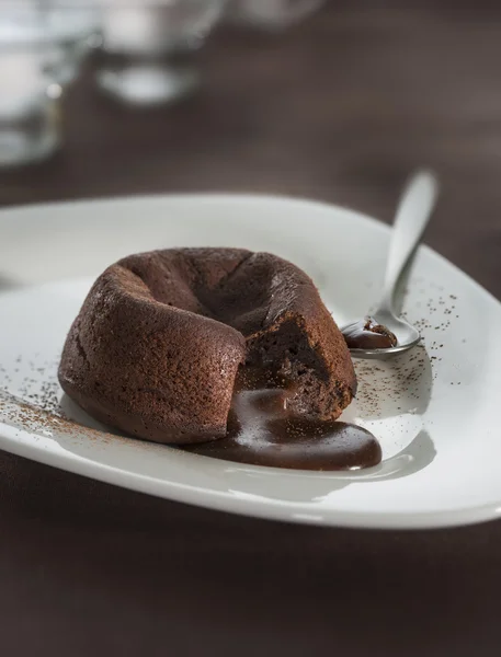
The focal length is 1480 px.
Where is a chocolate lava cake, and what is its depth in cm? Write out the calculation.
Position in the image: (202, 344)
Opposite edges: (64, 350), (342, 337)
Size in pixels = √((342 − 64)² + (350 − 337)²) = 278 px
Actual size ≈ 7.5 cm
Distance from the camera = focal length × actual size ÷ size in pixels = 1480 × 7.5 ÷ 278 = 39.9 cm
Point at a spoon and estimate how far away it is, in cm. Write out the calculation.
Position in the image: (395, 267)
Opposite edges: (375, 357), (425, 171)
Size in pixels = √((425 − 375)² + (357 − 171)²) = 193 px
Actual size ≈ 6.3 cm
Distance from the camera = focal length × actual size ÷ size in pixels = 1480 × 6.3 ÷ 193 = 48.3 cm
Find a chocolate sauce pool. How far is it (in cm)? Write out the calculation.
Position in the image: (288, 438)
Opposite edges: (183, 447), (380, 451)
Size in pixels = √((380 − 183)² + (451 − 447)²) = 197 px
Actual size ≈ 5.0 cm
Distance from the camera = focal length × actual size ÷ size in pixels = 1480 × 5.0 ÷ 197 = 37.6 cm
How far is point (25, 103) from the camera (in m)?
0.638
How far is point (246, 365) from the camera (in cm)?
39.7
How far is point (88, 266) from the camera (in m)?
0.486
